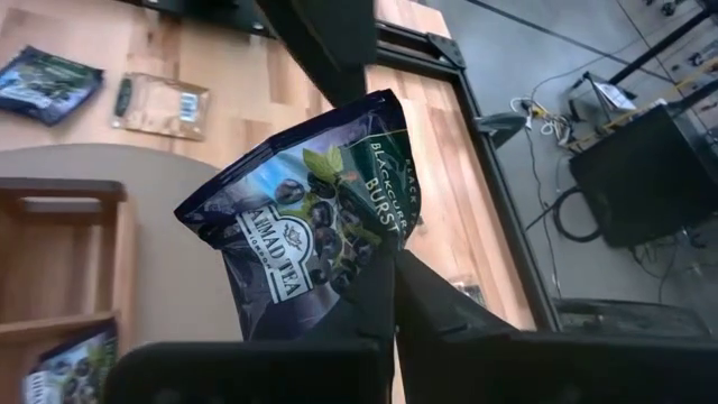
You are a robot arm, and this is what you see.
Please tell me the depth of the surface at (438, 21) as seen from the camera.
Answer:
Approx. 637 mm
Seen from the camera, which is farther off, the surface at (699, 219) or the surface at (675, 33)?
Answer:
The surface at (675, 33)
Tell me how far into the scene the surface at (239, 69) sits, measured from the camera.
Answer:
Approx. 404 mm
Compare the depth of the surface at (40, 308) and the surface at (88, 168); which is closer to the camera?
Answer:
The surface at (40, 308)
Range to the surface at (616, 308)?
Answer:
Approx. 1266 mm
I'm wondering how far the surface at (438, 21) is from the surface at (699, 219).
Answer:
Approx. 1774 mm
